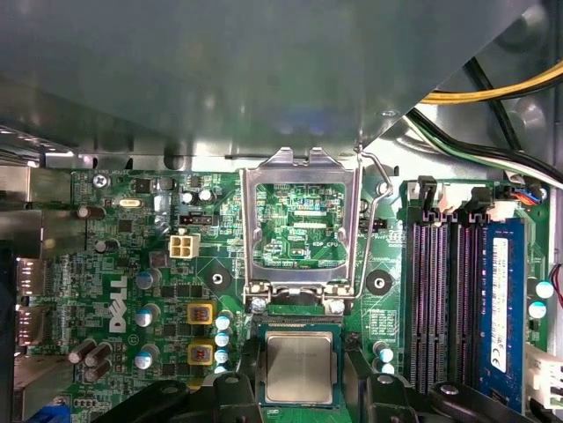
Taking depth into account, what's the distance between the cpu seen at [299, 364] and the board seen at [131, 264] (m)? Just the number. 0.089
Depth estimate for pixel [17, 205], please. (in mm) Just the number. 134
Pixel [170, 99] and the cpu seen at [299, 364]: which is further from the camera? cpu seen at [299, 364]
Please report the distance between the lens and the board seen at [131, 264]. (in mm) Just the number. 162
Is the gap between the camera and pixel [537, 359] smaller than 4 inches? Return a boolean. false
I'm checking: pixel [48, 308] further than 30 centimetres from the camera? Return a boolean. false
